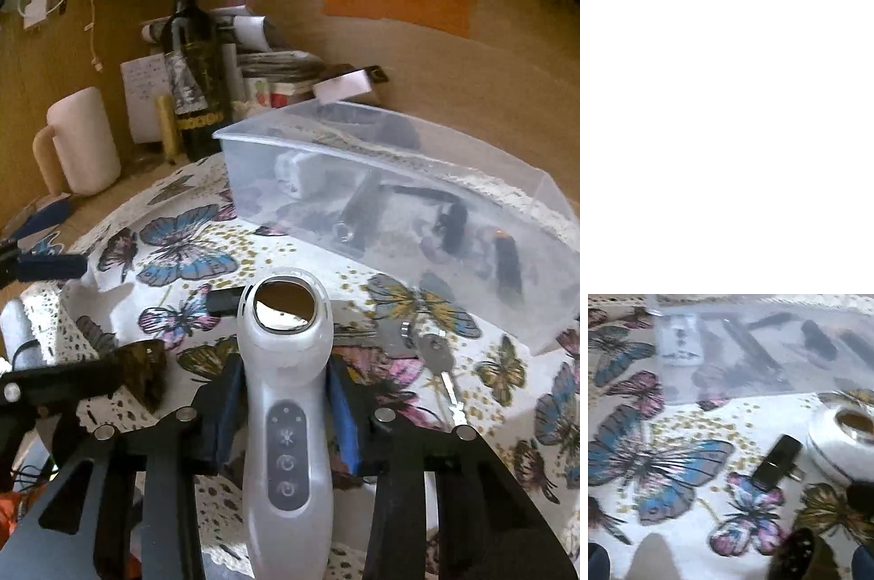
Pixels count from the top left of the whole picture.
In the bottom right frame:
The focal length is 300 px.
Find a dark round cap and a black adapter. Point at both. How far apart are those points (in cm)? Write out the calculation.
Dark round cap: pixel (799, 561), depth ≈ 12.7 cm
Black adapter: pixel (775, 464), depth ≈ 17.8 cm
Difference across the image ≈ 4.4 cm
Depth difference = 17.8 − 12.7 = 5.1 cm
Distance = √(difference across the image² + depth difference²) = √(4.4² + 5.1²) = 6.7 cm
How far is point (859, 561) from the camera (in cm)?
10.2
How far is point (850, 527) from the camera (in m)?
0.155
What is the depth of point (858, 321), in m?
0.185
